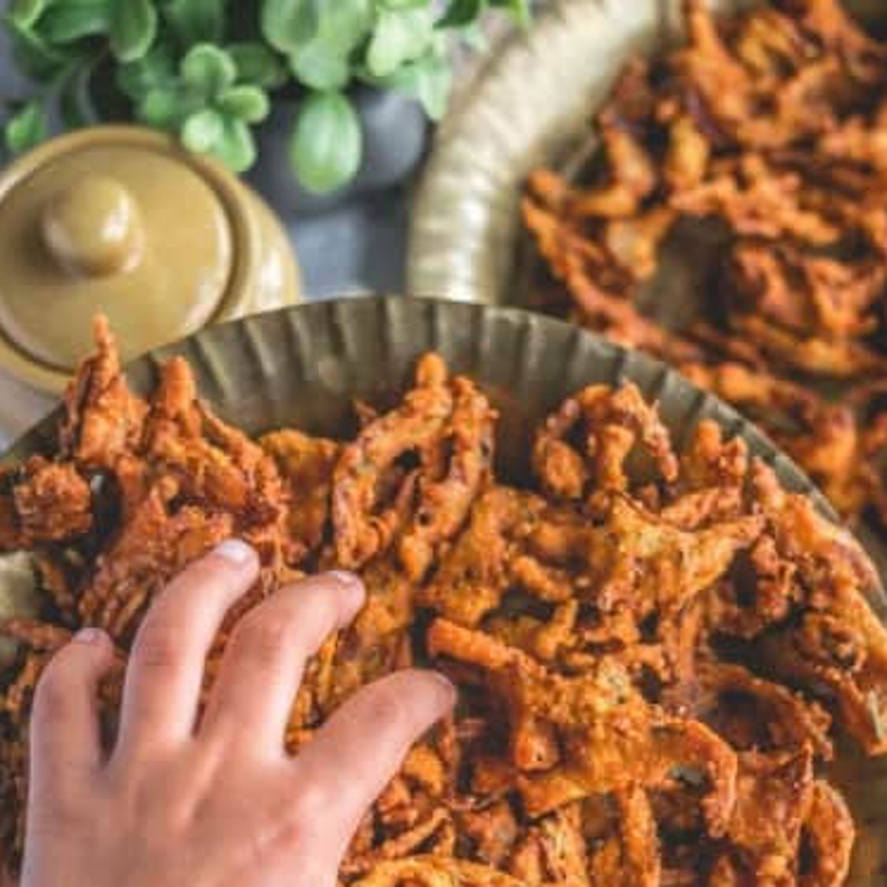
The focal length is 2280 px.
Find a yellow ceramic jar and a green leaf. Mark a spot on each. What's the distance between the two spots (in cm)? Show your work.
Yellow ceramic jar: at (103, 262), depth ≈ 51.4 cm
Green leaf: at (326, 141), depth ≈ 57.0 cm
Gap across the image ≈ 6.1 cm
Depth gap = 57.0 − 51.4 = 5.6 cm
Distance = √(gap across the image² + depth gap²) = √(6.1² + 5.6²) = 8.3 cm
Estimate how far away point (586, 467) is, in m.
0.51
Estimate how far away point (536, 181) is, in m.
0.64
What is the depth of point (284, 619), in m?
0.44
